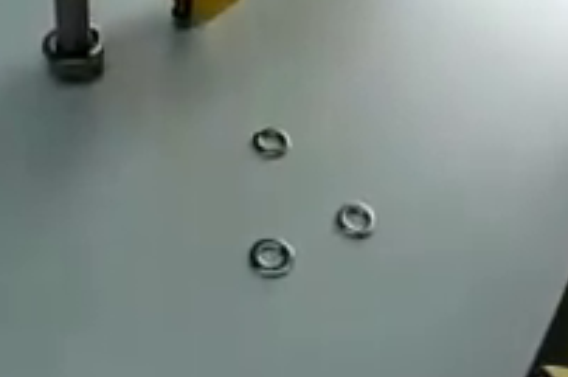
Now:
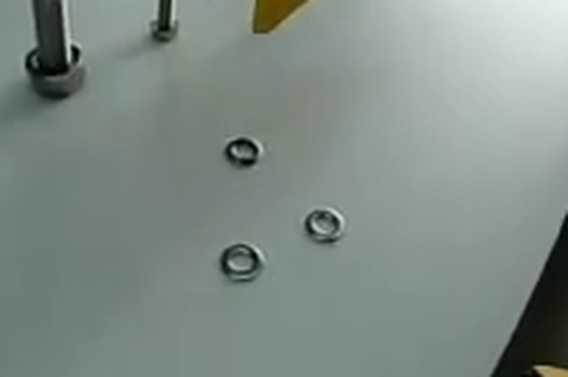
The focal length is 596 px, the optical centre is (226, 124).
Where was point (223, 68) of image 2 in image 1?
[246, 56]
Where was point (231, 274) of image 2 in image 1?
[260, 269]
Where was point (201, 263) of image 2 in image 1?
[228, 257]
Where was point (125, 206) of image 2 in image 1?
[147, 197]
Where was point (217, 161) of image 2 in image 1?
[244, 152]
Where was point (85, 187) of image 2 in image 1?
[105, 176]
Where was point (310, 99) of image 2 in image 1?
[336, 91]
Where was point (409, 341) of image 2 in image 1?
[441, 342]
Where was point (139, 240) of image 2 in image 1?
[162, 233]
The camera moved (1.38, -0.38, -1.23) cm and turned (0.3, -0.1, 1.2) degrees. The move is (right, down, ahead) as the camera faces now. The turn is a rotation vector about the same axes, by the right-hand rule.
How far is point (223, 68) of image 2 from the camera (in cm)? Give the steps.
Match in image 1: (246, 56)
Lens distortion: small
With the camera's turn undone = (246, 56) rotated by (-0.3, 0.1, -1.2) degrees = (246, 59)
Parallax in x = 246 - 223 = 23 px
Pixels from centre = 246 - 226 = 20 px
Depth = (focal length * move right - pixels from centre * move ahead) / parallax = (596 * 1.38 - 20 * (-1.23)) / 23 = (822.48 - (-24.6)) / 23 = 847.08 / 23 = 36.8 cm
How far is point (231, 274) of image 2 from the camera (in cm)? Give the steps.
Match in image 1: (260, 269)
Lens distortion: small
With the camera's turn undone = (260, 269) rotated by (-0.3, 0.1, -1.2) degrees = (264, 272)
Parallax in x = 264 - 231 = 33 px
Pixels from centre = 264 - 226 = 38 px
Depth = (focal length * move right - pixels from centre * move ahead) / parallax = (596 * 1.38 - 38 * (-1.23)) / 33 = (822.48 - (-46.74)) / 33 = 869.22 / 33 = 26.3 cm
